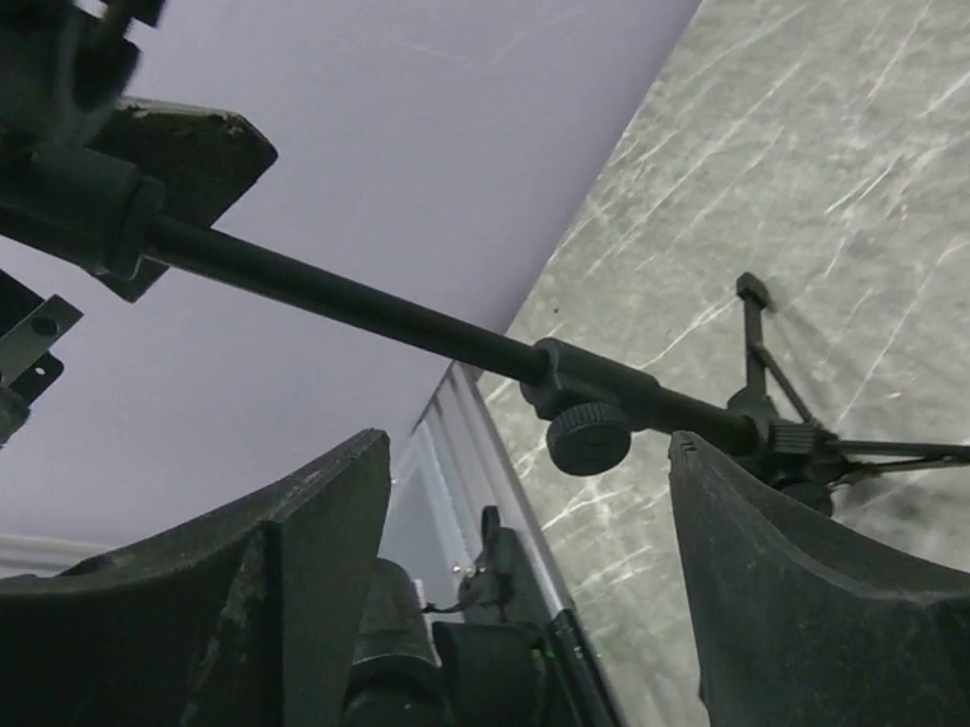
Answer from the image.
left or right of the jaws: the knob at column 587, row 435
From what I can see, right.
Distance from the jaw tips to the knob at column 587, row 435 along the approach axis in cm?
About 1.3 cm along the axis.
